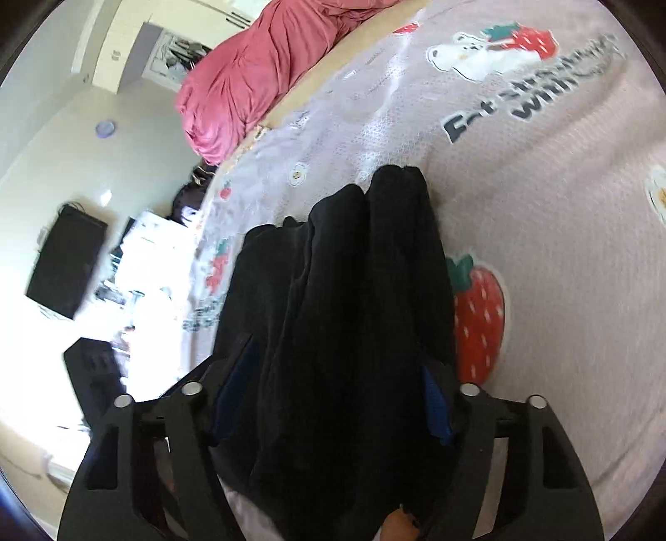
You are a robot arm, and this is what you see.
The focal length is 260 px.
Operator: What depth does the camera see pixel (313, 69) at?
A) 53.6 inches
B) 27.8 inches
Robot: B
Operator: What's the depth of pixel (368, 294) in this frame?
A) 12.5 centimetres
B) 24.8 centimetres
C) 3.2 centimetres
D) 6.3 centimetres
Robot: A
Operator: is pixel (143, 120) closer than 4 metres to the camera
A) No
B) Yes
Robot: B
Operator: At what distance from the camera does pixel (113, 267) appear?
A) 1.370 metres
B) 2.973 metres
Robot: A
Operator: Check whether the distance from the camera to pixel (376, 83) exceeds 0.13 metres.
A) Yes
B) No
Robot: A
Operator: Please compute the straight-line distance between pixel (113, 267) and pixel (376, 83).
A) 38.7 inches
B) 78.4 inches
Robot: B
